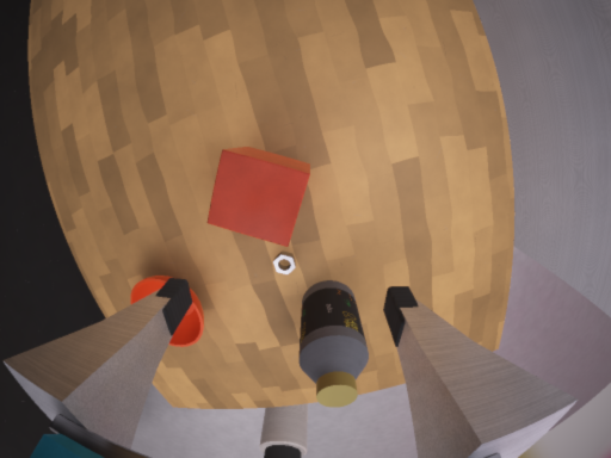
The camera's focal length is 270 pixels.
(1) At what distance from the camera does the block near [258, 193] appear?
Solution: 17.0 cm.
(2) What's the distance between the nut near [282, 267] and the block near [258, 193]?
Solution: 11.3 cm.
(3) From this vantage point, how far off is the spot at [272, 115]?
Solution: 22.3 cm.
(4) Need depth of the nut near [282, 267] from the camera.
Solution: 26.4 cm.
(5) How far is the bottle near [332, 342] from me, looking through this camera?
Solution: 18.9 cm.
